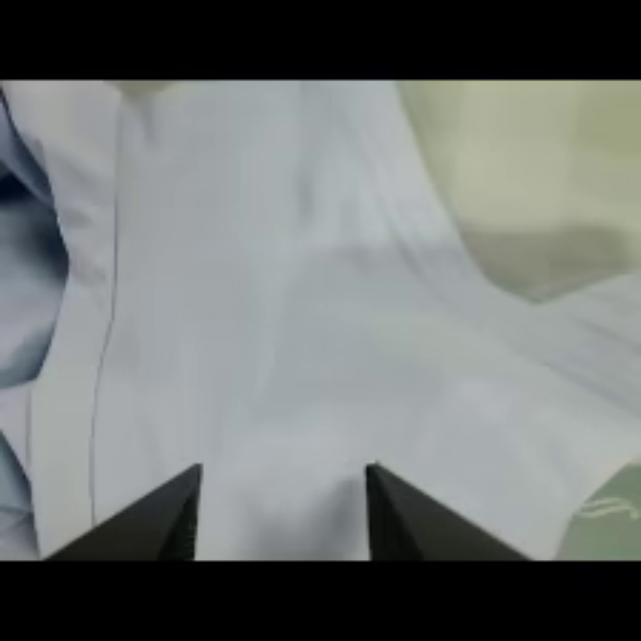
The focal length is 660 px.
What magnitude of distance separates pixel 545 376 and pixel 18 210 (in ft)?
0.678

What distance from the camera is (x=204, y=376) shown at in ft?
0.834

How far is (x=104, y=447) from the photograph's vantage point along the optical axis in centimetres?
25.8

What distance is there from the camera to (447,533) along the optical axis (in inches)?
5.69

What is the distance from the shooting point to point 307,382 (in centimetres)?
25.4

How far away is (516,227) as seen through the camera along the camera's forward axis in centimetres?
24.2

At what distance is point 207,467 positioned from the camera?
0.260 meters

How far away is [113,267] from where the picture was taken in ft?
0.802

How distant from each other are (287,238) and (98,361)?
0.086 m

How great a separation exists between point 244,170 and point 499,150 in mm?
91

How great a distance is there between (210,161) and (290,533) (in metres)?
0.148

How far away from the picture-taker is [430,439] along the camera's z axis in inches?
10.15

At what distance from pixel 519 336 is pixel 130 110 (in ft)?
0.544

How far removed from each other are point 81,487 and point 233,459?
6.1cm

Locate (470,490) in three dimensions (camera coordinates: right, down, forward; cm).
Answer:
(7.7, 5.4, 26.2)

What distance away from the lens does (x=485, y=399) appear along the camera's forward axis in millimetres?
254

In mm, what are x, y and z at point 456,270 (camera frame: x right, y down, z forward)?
(66, -32, 245)

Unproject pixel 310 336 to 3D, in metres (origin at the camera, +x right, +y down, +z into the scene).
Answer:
(0.012, -0.008, 0.250)
